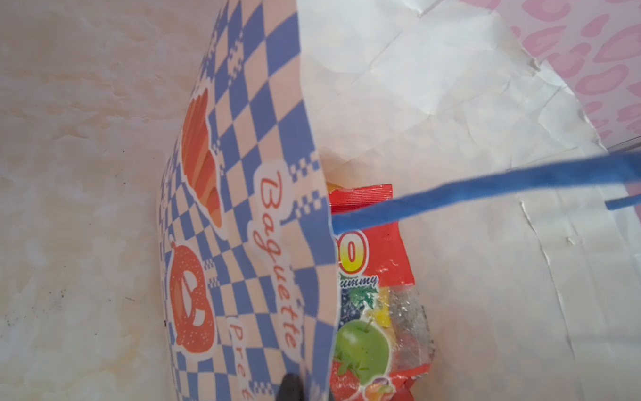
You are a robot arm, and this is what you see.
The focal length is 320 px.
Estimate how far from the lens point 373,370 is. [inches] 7.9 inches
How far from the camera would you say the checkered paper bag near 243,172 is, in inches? 3.7 inches
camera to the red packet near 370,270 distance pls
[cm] 21.8 centimeters
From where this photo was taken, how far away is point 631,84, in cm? 62.2 centimeters
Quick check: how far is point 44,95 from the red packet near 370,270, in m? 0.337 meters
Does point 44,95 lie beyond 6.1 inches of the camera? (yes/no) yes
